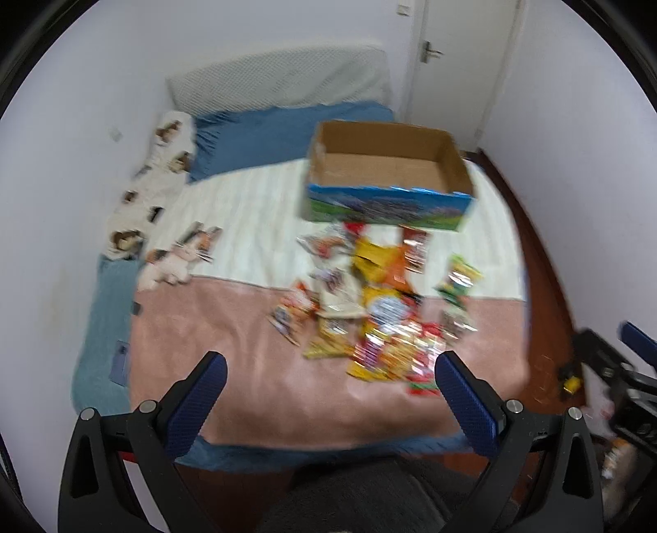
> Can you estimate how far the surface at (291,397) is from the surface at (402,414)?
roughly 18.0 cm
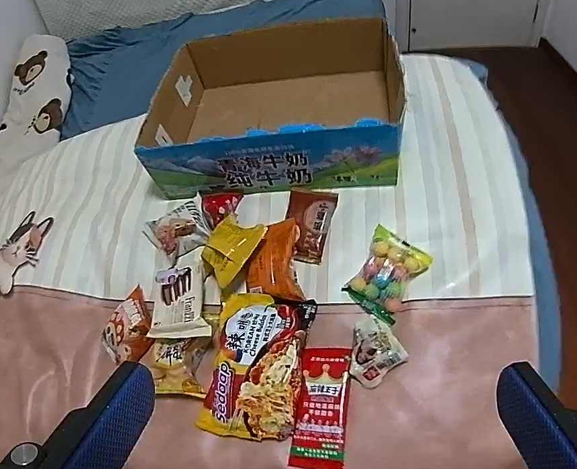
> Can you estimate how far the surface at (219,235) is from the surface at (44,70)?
roughly 141.8 cm
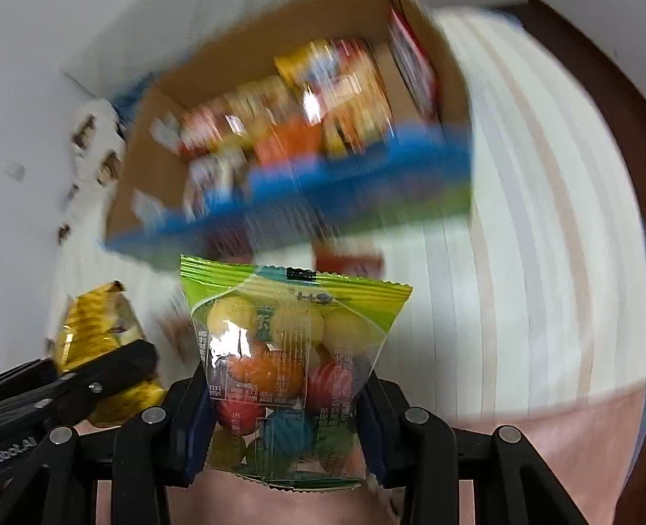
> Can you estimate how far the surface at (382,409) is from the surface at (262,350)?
roughly 3.7 cm
